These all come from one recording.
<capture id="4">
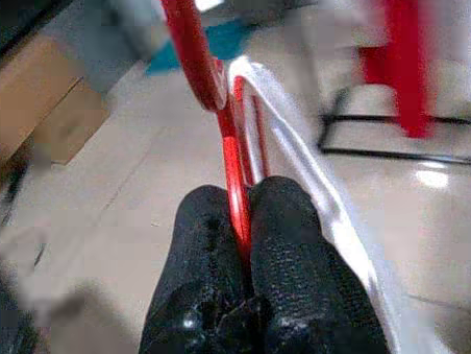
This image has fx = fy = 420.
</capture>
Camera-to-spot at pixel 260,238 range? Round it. 3 in
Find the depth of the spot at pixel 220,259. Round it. 3 in
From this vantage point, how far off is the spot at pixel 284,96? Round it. 6 in
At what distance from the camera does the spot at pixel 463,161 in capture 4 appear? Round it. 40 in
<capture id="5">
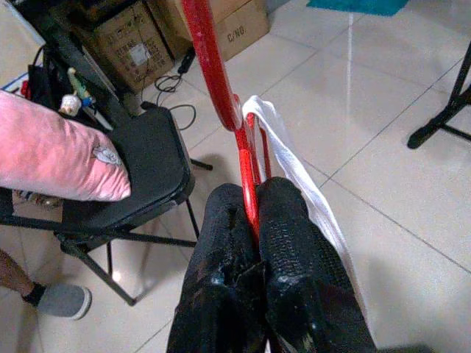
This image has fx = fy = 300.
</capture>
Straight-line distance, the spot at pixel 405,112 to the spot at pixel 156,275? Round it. 42 in
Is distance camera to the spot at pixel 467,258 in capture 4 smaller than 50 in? yes
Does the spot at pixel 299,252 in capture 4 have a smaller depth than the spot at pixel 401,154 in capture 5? yes
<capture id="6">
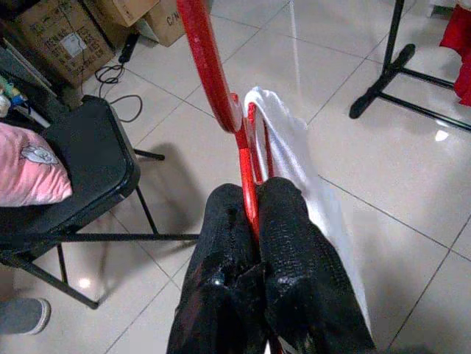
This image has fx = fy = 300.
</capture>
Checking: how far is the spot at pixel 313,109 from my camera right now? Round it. 43 in
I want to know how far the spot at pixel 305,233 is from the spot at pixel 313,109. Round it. 43 in
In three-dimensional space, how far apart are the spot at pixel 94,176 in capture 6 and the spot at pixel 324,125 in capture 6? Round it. 29 in
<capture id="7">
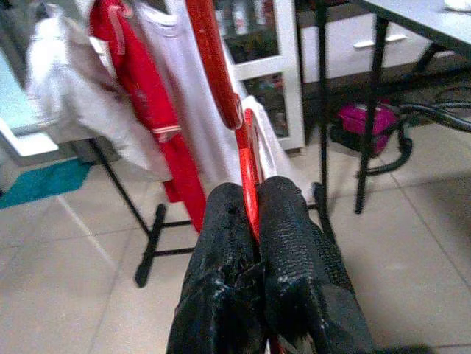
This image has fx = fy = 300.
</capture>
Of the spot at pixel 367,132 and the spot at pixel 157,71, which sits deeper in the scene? the spot at pixel 367,132
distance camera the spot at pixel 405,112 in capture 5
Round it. 43 in
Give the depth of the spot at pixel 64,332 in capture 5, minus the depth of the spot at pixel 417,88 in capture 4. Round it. 6 in
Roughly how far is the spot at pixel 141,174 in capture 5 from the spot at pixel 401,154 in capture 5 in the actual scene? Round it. 32 in
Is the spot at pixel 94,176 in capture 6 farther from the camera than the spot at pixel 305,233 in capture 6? yes
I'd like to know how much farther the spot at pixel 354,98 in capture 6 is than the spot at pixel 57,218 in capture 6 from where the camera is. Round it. 15 in
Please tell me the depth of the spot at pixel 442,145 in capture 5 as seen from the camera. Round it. 38 in
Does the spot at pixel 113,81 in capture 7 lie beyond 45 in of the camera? no
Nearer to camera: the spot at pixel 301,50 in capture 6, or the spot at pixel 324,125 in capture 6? the spot at pixel 324,125 in capture 6
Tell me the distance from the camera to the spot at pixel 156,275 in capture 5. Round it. 41 in
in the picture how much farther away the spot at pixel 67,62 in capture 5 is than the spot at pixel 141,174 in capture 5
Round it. 22 in
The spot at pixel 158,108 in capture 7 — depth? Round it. 24 in
